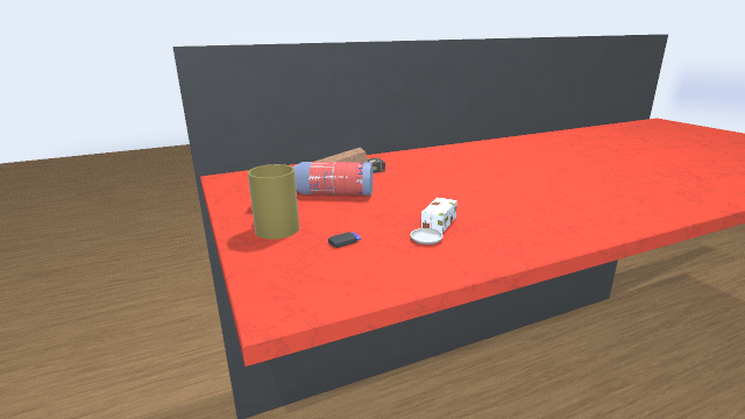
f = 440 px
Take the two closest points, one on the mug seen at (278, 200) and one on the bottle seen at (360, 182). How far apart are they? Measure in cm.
8.7
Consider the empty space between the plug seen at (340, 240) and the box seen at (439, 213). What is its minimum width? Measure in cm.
11.0
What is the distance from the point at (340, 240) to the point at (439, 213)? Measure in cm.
17.0
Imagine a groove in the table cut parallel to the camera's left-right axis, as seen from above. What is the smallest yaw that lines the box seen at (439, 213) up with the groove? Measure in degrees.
63
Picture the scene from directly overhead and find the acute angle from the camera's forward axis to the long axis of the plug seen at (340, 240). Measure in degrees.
58
